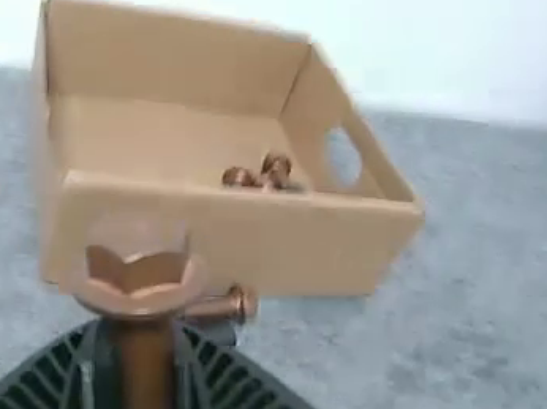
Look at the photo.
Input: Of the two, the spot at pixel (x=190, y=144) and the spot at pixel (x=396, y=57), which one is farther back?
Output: The spot at pixel (x=396, y=57) is further away.
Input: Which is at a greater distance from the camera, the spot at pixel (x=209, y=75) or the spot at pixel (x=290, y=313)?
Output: The farther one is the spot at pixel (x=209, y=75).
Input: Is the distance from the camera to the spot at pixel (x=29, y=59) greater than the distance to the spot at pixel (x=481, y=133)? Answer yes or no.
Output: no
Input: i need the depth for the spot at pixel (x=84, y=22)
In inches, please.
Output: Roughly 17.6 in from the viewpoint.
